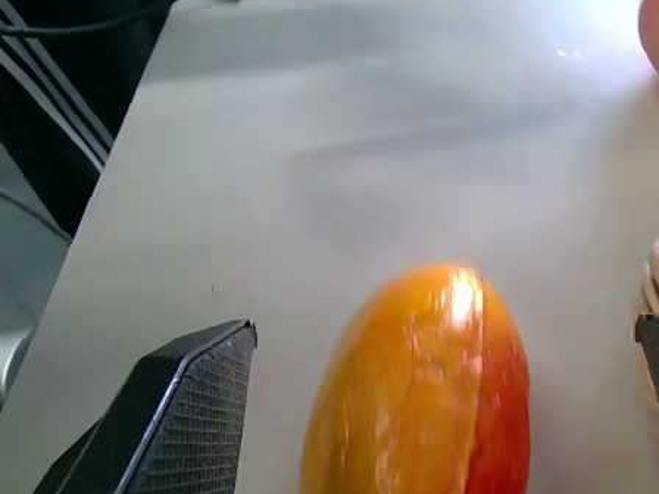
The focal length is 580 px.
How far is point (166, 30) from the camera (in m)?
0.34
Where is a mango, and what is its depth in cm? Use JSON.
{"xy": [422, 463], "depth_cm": 11.5}
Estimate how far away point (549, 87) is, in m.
0.29
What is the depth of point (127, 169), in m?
0.26
